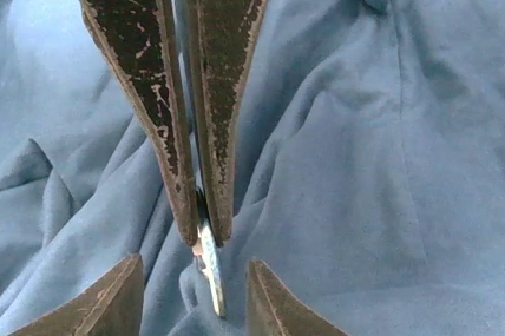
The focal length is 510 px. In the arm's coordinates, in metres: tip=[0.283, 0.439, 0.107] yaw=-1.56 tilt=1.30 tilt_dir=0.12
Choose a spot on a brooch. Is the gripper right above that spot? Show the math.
Brooch: at (211, 267)
Going straight down, the gripper lands at: (200, 277)
Error right in the picture ≈ 0.006 m
Error up in the picture ≈ 0.001 m
Picture right, in the arm's axes = (cos(yaw), sin(yaw)) = (cos(-1.56), sin(-1.56)) = (0.011, -1.000)
Picture up, in the arm's axes = (-sin(yaw), cos(yaw)) = (1.000, 0.011)
Move = error right * picture right + error up * picture up = 0.006 * (0.011, -1.000) + 0.001 * (1.000, 0.011) = (0.001, -0.006) m
New position = tip + move = (0.283, 0.439) + (0.001, -0.006) = (0.284, 0.433) m
Distance to move = sqrt(0.001^2 + (-0.006)^2) = 0.006 m
Lined up (within 0.02 m)? 0.006 < 0.02, so yes
